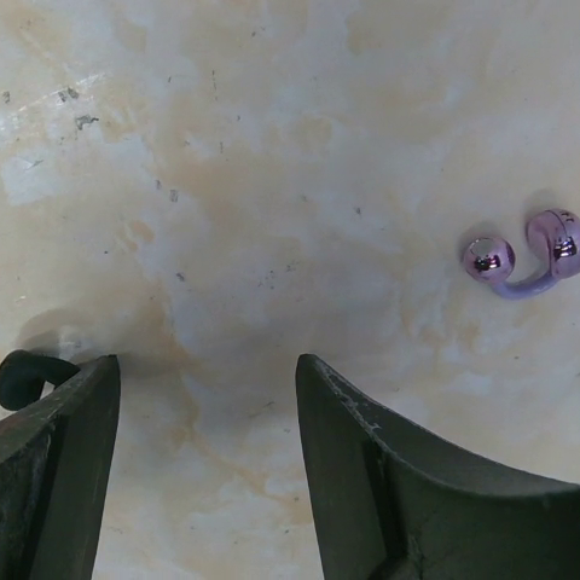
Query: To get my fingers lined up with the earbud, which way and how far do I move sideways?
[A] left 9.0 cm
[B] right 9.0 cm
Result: B
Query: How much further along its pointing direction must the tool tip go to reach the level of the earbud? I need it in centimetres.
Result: 1.7 cm
